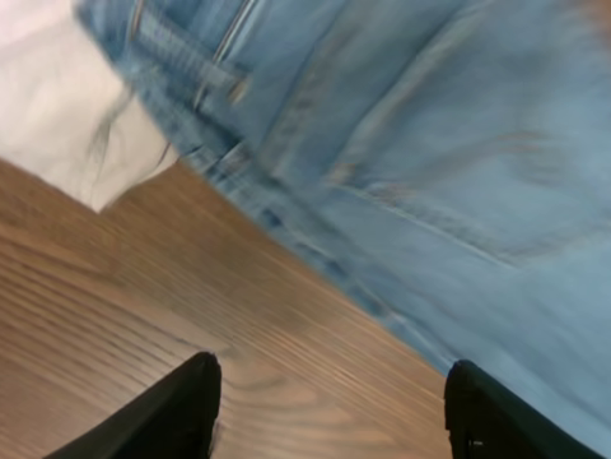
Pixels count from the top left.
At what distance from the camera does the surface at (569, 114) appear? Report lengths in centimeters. 25.1 centimeters, roughly.
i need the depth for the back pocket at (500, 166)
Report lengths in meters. 0.255 meters.
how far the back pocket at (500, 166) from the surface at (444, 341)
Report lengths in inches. 4.7 inches
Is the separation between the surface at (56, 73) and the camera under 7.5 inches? no
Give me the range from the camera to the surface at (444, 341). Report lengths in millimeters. About 268 millimeters.
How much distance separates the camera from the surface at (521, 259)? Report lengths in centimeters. 26.1 centimeters or so.
